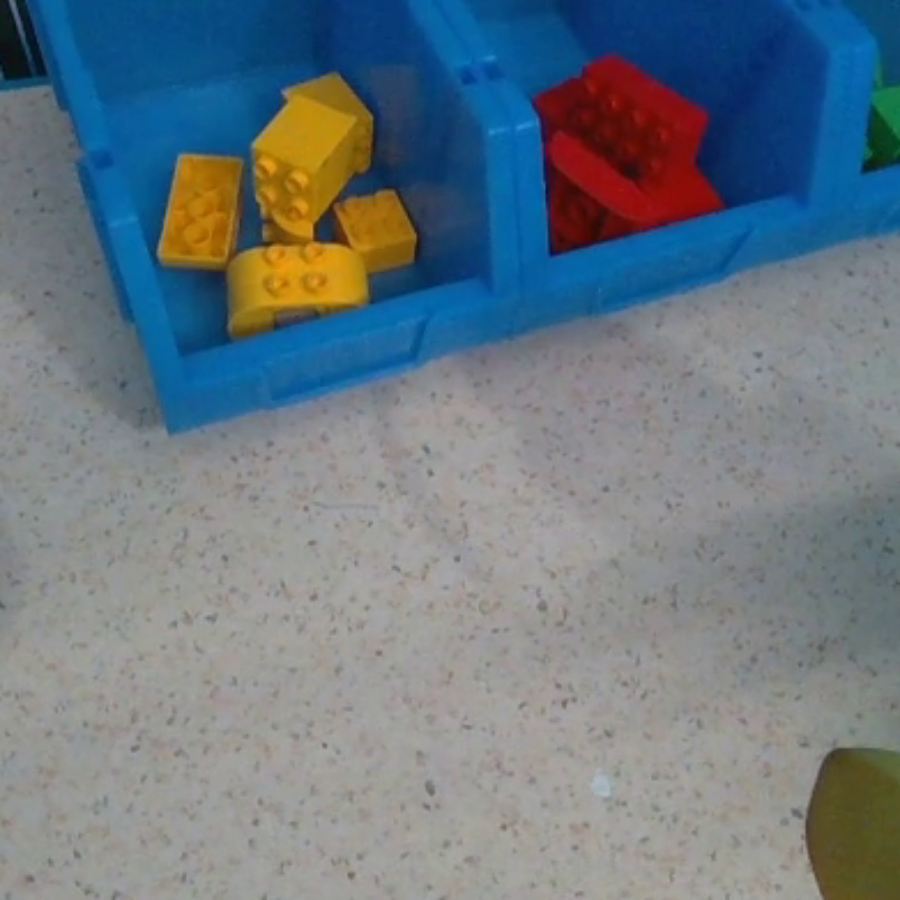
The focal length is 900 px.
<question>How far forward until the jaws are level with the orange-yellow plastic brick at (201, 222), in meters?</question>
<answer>0.360 m</answer>
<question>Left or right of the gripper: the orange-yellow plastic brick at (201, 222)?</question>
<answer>Left</answer>
